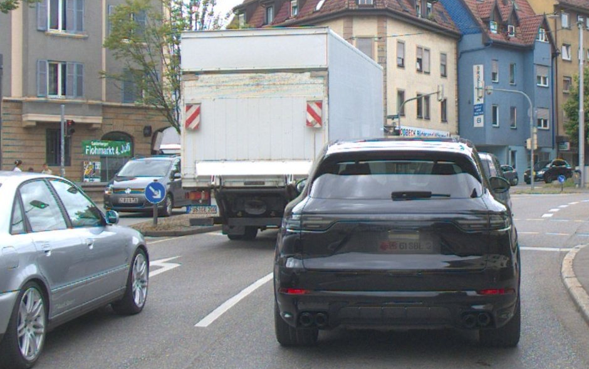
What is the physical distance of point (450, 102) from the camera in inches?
2983

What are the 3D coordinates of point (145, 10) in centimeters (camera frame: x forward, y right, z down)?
(5027, -729, -813)

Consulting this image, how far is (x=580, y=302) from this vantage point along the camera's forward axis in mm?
10186

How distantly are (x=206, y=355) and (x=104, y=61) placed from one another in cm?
4878

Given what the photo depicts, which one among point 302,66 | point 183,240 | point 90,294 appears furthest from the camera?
point 183,240

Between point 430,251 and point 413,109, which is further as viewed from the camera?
point 413,109

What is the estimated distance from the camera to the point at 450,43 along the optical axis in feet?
250

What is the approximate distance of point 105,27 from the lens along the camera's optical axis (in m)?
55.3

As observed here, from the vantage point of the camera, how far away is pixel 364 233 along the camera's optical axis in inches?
287

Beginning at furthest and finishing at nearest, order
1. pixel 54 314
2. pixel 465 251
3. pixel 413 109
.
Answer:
pixel 413 109 → pixel 54 314 → pixel 465 251

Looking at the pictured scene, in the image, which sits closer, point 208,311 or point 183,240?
point 208,311

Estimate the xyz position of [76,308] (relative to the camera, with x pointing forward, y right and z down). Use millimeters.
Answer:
(8461, -1774, 961)

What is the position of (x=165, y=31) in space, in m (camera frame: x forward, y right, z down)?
(48.91, -6.13, -6.96)

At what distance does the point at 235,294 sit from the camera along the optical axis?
37.4 feet

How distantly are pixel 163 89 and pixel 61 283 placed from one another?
1708 inches

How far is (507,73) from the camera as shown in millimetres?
77830

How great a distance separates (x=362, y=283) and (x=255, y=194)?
9.40 metres

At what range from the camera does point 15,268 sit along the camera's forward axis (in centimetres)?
725

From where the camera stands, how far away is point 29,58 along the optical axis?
52279 mm

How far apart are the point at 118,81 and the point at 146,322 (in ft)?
155

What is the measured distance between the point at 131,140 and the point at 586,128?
1149 inches

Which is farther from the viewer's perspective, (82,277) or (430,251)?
(82,277)

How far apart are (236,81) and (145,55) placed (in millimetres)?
40943
